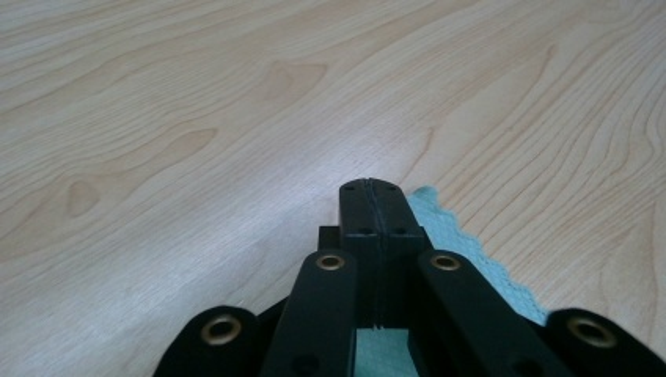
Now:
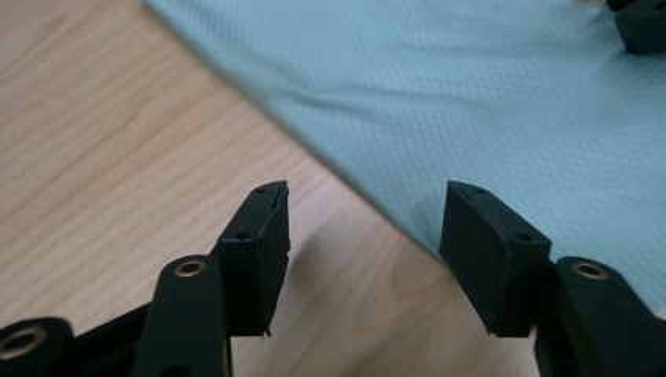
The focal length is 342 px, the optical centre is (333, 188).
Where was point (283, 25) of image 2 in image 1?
out of view
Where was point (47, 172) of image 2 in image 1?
out of view
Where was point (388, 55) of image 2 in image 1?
out of view
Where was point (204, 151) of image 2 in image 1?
out of view
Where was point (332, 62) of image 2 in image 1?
out of view
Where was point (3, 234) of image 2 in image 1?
out of view
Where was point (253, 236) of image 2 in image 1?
on the gripper
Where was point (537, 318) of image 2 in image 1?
on the gripper
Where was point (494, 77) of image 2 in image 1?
out of view
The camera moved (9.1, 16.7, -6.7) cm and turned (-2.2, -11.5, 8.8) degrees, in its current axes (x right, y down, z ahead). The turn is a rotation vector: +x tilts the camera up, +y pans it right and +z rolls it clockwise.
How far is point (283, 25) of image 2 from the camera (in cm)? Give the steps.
Match in image 1: out of view, so can't triangulate
Depth by eye ≈ 16.1 cm
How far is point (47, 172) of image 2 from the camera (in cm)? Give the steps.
Match in image 1: out of view, so can't triangulate
Depth by eye ≈ 14.3 cm
